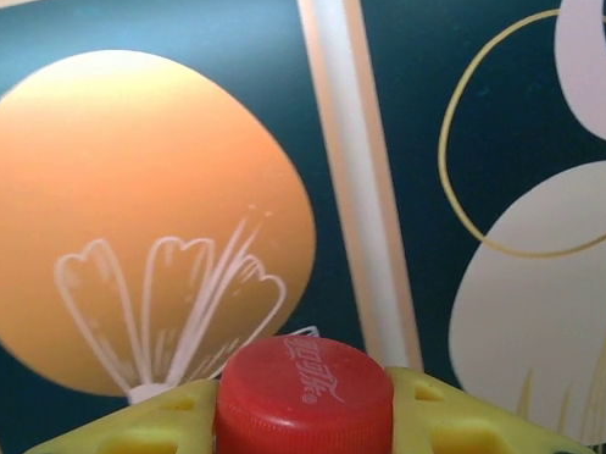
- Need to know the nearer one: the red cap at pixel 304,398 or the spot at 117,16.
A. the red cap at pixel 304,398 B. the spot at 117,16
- A.
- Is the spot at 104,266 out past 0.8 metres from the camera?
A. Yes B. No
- B.
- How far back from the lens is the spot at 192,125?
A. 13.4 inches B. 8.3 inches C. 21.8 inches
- A.
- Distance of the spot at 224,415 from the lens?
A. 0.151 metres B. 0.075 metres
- B.
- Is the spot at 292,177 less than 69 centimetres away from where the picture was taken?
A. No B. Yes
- B.
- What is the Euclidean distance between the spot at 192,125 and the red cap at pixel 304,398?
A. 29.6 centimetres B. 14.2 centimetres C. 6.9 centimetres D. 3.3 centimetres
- A.
